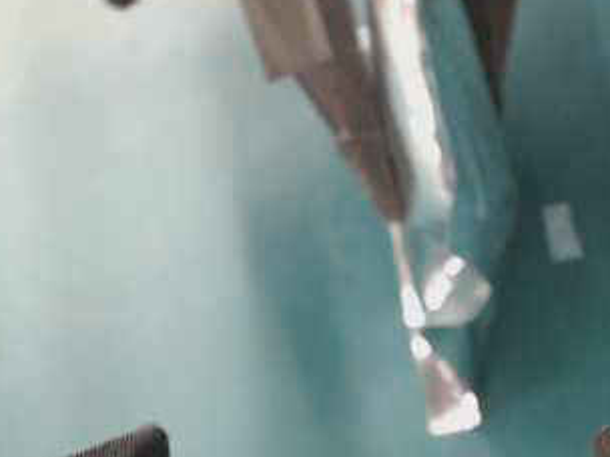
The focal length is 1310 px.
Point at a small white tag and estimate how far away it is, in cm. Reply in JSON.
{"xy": [564, 235], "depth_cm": 39.4}
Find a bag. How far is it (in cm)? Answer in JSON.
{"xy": [444, 175], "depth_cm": 26.9}
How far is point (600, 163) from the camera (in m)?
0.401
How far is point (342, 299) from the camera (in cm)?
39.1
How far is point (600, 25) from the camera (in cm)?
41.6
